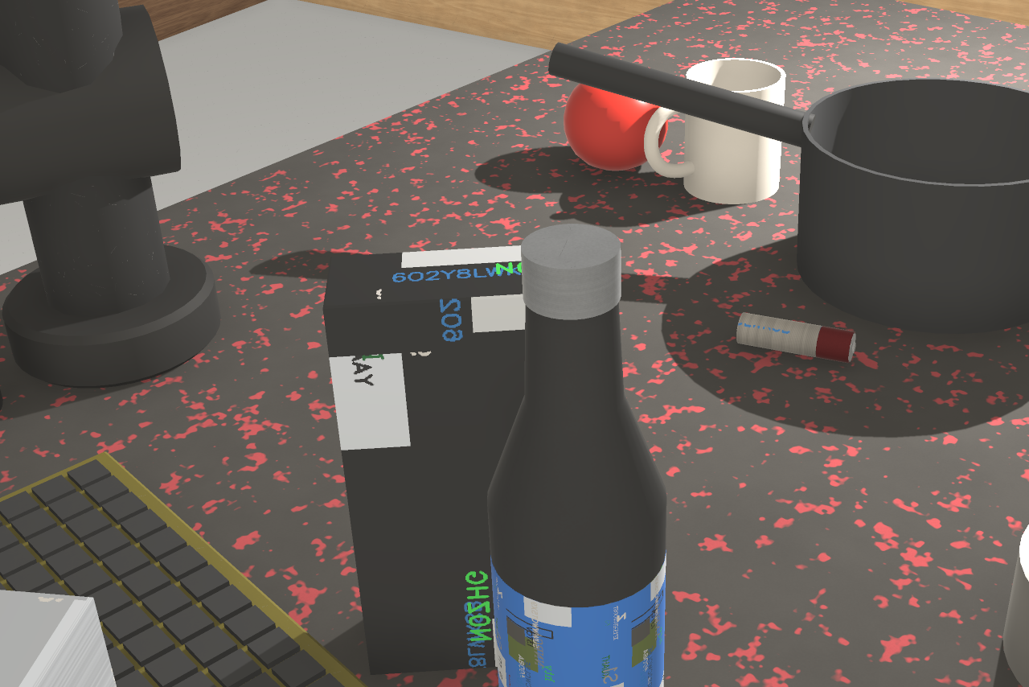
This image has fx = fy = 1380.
Checking the mug seen at <722, 149> against point <731, 480>, the farther from the camera turns out to be the mug seen at <722, 149>.
From the camera's viewpoint, the closer of the pot seen at <875, 217> and the box seen at <425, 441> is the box.
The difference in camera distance, the battery seen at <796, 337> minus point <674, 503>, is 10 cm.
